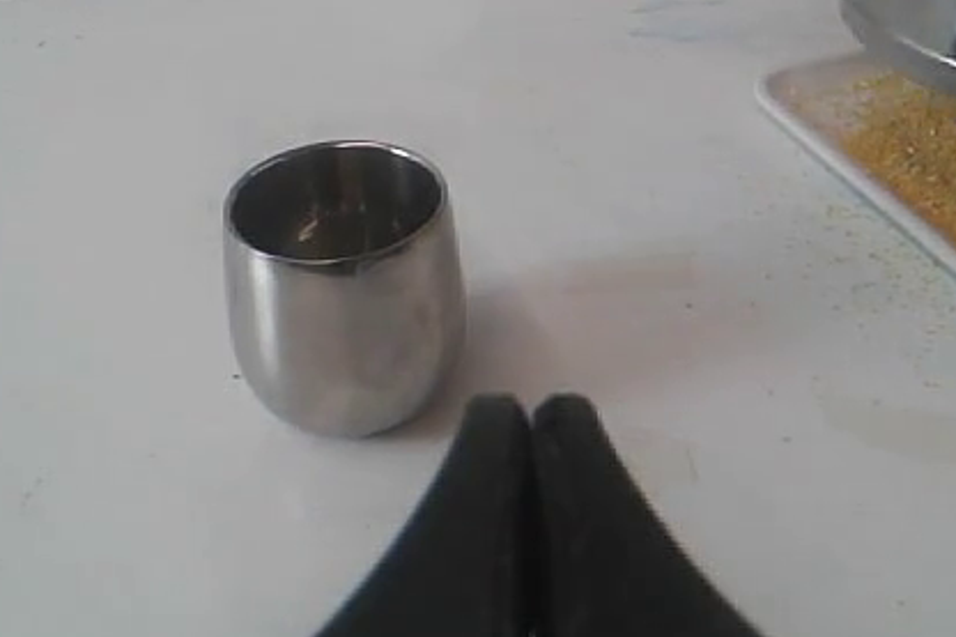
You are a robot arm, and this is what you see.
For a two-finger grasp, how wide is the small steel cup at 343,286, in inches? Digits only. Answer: 2.7
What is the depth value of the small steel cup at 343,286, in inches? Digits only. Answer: 12.3
